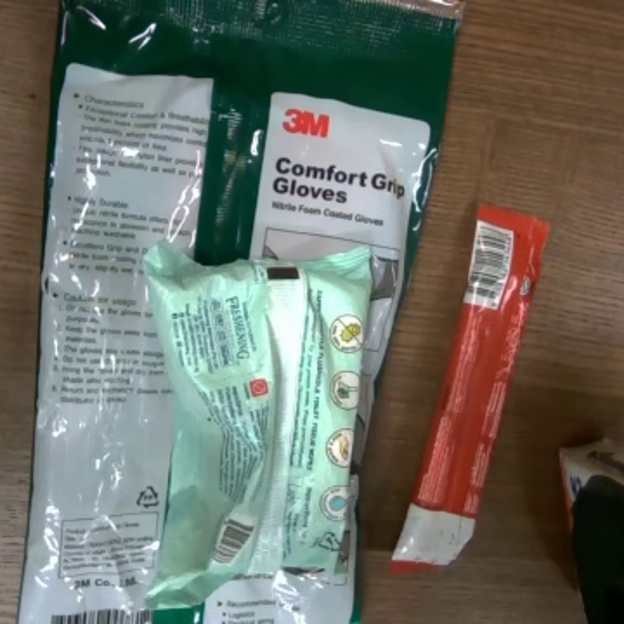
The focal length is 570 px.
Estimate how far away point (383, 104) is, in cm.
20.3
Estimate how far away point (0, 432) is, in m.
0.21
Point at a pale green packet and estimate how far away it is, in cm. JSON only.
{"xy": [257, 318], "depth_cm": 18.0}
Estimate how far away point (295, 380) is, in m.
0.18
